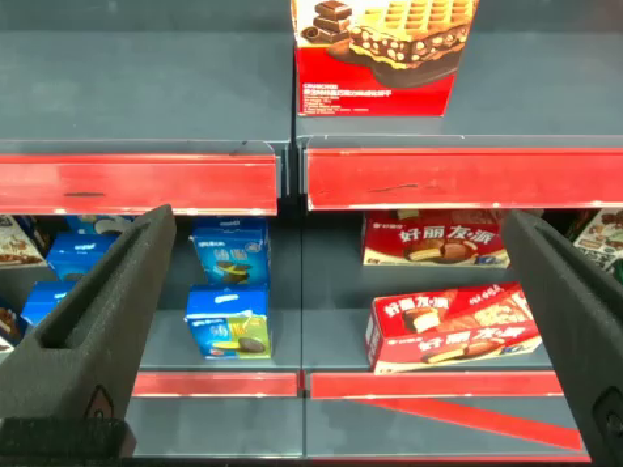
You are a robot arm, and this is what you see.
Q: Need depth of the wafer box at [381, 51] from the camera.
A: Approx. 23.1 centimetres
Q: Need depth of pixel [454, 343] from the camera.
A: Approx. 50.3 centimetres
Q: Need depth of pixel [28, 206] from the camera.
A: Approx. 26.6 centimetres
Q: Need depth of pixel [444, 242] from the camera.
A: Approx. 61.1 centimetres
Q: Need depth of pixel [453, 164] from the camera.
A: Approx. 25.5 centimetres
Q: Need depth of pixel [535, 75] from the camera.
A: Approx. 29.0 centimetres
